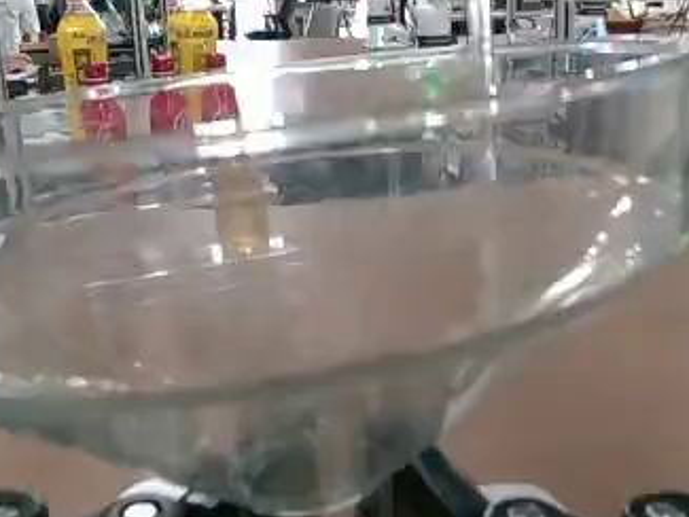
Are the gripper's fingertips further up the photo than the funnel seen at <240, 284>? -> No.
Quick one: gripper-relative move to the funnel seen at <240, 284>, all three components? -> 0.008 meters left, then 0.046 meters up, then 0.057 meters back.
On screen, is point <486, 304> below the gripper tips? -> No.
